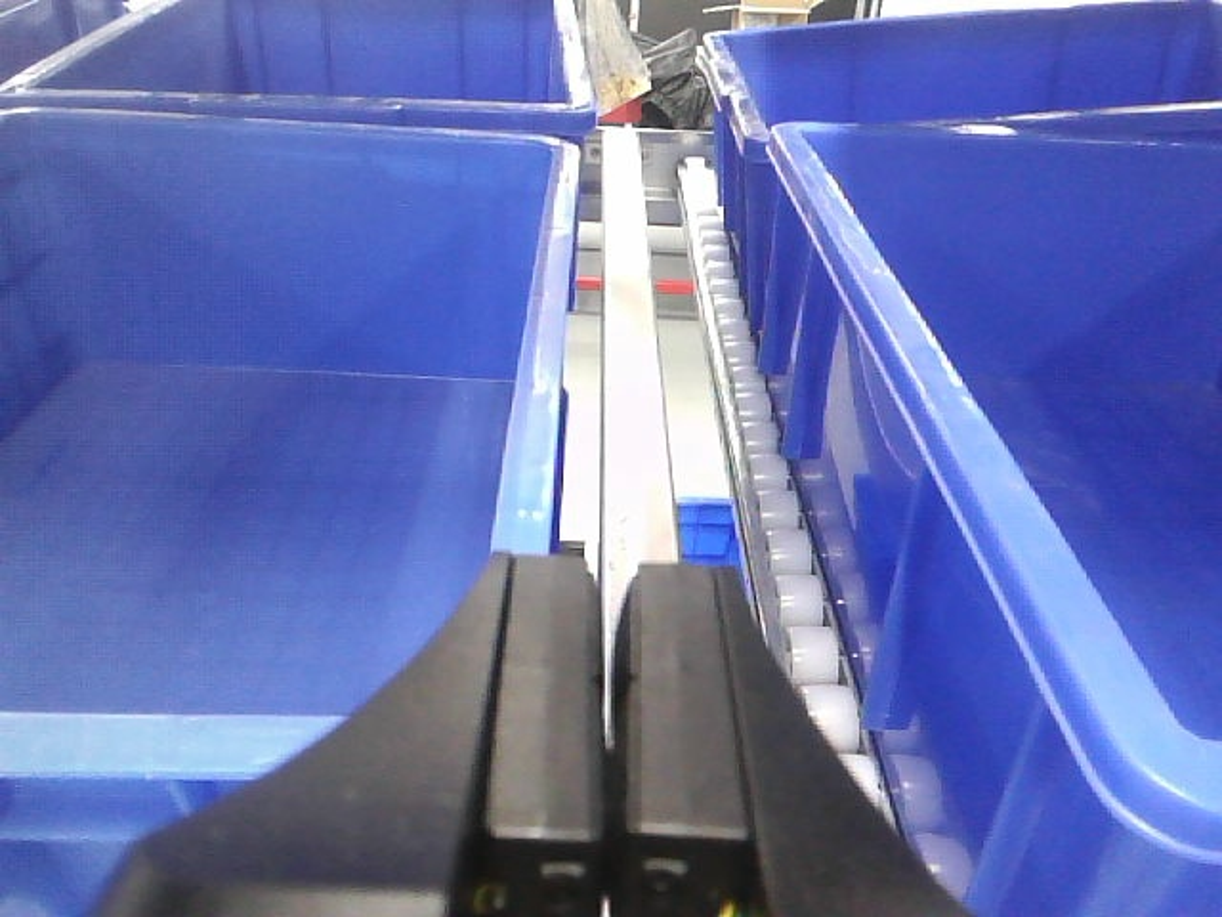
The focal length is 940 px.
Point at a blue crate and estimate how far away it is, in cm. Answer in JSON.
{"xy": [482, 65], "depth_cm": 103.1}
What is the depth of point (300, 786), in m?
0.07
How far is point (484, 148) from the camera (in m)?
0.51
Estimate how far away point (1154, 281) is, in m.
0.58
